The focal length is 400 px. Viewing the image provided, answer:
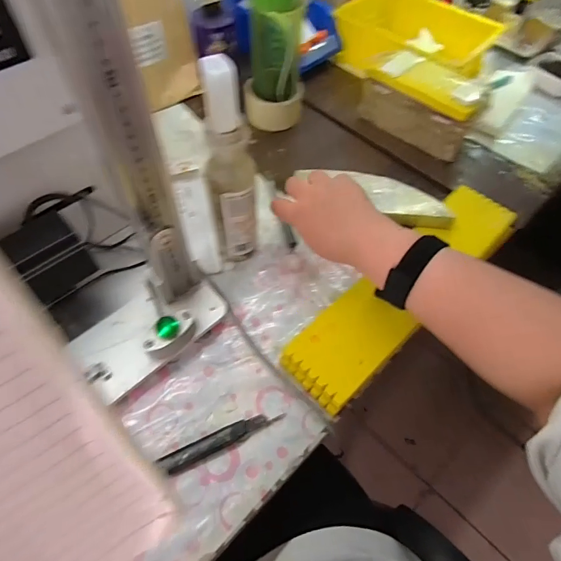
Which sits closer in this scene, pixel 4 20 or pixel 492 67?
pixel 4 20

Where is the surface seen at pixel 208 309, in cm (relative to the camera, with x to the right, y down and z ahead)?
(-7.9, 3.2, 43.6)

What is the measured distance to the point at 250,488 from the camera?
366mm

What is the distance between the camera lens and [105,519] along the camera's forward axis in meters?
0.168

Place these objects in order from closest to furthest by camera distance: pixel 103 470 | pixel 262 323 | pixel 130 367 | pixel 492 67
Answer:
pixel 103 470, pixel 130 367, pixel 262 323, pixel 492 67

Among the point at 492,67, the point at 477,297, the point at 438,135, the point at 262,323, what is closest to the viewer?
the point at 477,297

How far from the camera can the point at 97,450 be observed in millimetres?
154

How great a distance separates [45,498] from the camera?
0.150m

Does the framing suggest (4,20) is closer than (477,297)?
Yes

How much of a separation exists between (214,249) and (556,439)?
383mm

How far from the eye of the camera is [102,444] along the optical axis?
6.07 inches

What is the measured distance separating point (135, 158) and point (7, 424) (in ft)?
0.656

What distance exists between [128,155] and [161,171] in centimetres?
3.7

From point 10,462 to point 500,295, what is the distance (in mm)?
336

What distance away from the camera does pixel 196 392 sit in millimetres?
408

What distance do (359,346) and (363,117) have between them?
37.9 centimetres

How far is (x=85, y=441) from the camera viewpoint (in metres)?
0.151

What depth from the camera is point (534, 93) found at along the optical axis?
67.7cm

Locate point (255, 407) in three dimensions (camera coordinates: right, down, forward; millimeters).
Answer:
(-26, 130, 407)

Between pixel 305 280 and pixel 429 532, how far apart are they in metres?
0.304

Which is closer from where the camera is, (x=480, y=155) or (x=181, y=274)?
(x=181, y=274)

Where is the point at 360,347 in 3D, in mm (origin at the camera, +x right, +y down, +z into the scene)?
(84, 70, 416)

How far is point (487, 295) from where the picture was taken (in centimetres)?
32.7
